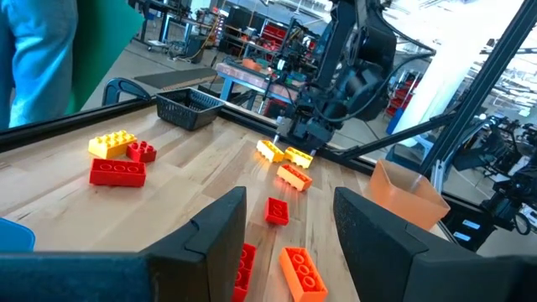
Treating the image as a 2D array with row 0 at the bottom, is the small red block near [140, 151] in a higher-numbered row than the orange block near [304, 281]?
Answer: Yes.
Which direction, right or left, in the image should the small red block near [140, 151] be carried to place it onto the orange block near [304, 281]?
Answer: Right.
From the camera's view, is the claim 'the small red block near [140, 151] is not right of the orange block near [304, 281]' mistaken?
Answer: No.
